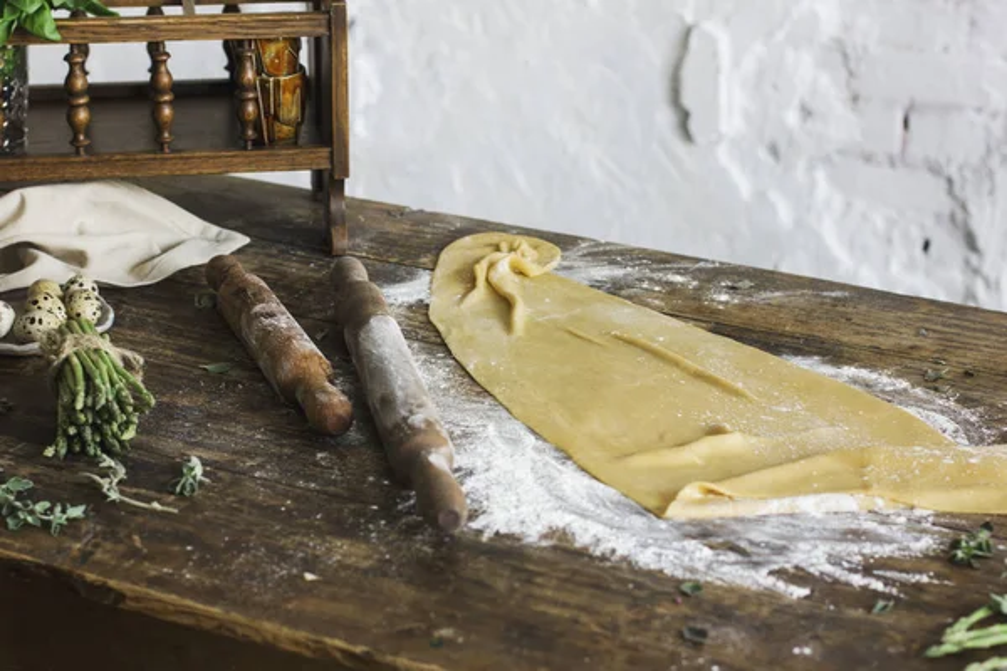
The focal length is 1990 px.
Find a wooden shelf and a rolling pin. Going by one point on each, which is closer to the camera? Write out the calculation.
Wooden shelf: at (185, 29), depth ≈ 182.1 cm
Rolling pin: at (398, 398), depth ≈ 154.7 cm
Compare the depths: 154.7 < 182.1
Answer: rolling pin
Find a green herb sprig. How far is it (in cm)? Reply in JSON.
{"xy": [114, 482], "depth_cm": 148.8}
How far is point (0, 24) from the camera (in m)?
1.779
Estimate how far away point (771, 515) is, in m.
1.465
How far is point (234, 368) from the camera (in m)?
1.683
